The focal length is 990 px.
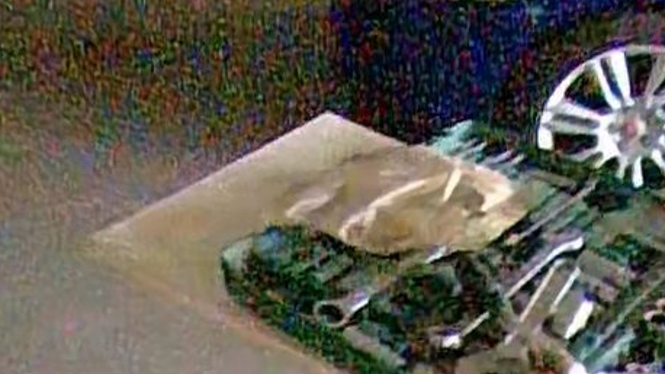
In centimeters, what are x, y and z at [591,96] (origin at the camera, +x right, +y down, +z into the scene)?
(55.4, -19.4, 212.0)

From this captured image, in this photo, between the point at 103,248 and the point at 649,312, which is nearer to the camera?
the point at 649,312

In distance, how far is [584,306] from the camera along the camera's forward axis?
88.5 cm

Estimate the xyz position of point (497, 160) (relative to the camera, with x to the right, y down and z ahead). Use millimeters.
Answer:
(186, -30, 1119)

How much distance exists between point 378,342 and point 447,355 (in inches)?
2.54

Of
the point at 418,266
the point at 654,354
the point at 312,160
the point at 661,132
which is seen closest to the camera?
the point at 654,354

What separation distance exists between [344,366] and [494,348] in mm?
138

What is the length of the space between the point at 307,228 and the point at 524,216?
22.7 cm

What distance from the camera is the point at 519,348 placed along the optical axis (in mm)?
824

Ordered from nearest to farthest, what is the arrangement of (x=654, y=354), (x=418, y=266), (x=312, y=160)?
(x=654, y=354) → (x=418, y=266) → (x=312, y=160)

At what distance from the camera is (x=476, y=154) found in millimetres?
1109

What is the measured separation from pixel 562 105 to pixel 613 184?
1.116 metres

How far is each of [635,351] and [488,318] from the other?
12.7cm

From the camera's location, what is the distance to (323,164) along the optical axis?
110.1cm

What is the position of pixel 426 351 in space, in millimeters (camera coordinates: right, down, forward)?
(81, 142, 846)

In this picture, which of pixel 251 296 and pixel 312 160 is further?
pixel 312 160

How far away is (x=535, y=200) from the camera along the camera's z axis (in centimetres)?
104.2

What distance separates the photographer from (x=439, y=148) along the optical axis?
1.093 metres

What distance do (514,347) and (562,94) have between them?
4.581 ft

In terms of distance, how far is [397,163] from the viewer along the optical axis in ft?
3.420

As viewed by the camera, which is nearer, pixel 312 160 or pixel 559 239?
pixel 559 239

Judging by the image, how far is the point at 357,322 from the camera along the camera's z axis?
33.94 inches

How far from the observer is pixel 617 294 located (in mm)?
925
